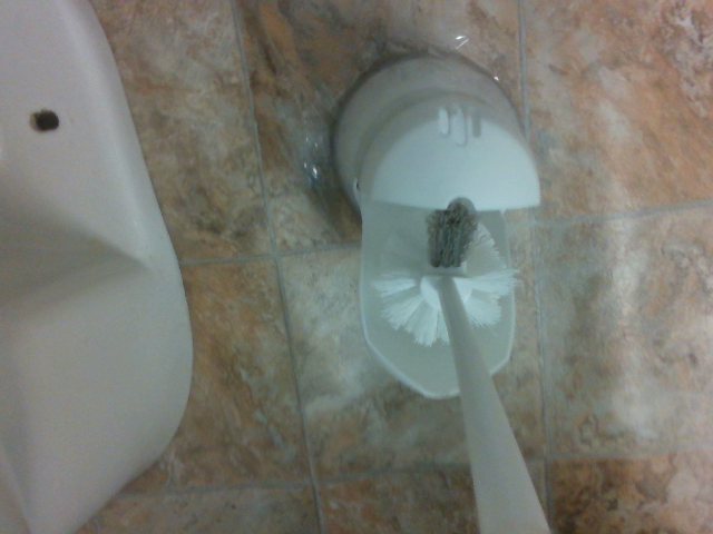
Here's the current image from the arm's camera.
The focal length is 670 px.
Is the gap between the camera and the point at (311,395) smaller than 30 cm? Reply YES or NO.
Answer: NO
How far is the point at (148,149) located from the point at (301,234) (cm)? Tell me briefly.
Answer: Just about 11.0 cm.
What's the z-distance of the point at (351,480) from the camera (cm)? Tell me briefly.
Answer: Looks like 50.7 cm.
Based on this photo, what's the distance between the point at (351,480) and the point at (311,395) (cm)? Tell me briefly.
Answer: About 7.6 cm apart.
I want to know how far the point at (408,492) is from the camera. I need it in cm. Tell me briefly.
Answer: About 50.9 cm.
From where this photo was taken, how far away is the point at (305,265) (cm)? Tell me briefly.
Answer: Close to 45.4 cm.
